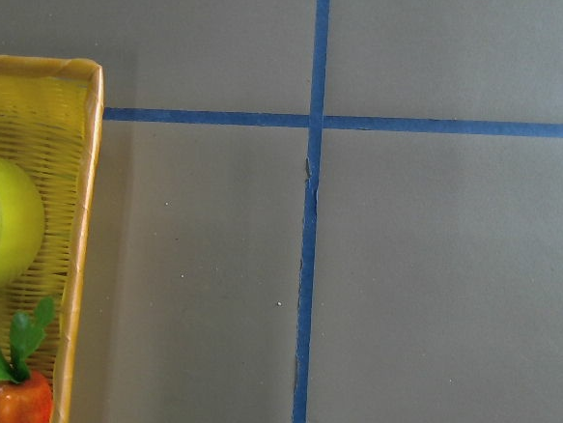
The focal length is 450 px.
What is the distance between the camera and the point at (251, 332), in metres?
Around 0.346 m.
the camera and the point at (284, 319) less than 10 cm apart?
no
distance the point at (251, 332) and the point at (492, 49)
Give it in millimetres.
It's about 286 mm.
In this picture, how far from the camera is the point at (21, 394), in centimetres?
It's 31.3 cm away.
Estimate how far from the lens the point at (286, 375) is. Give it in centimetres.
Approximately 34.3 cm.
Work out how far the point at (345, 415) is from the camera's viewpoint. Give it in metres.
It's 0.338 m away.
